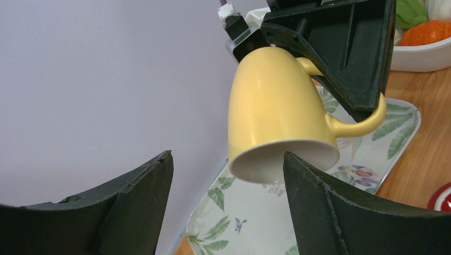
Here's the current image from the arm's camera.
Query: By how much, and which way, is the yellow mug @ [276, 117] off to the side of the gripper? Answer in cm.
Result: Right: 3.2 cm
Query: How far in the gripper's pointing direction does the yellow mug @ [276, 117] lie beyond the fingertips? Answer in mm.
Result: 20 mm
